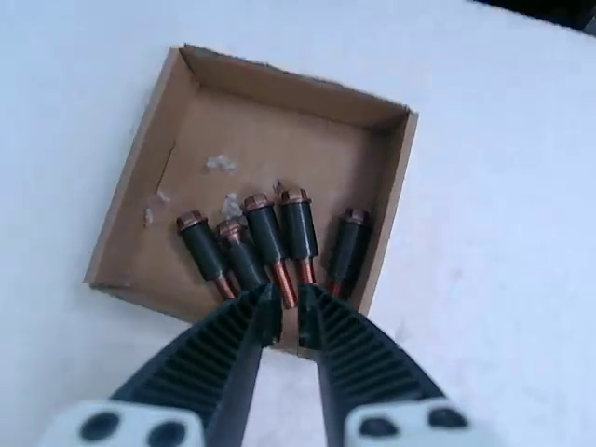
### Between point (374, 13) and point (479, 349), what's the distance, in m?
0.240 m

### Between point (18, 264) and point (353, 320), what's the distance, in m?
0.251 m

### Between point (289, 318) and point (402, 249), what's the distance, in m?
0.086 m

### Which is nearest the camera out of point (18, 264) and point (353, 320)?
point (353, 320)

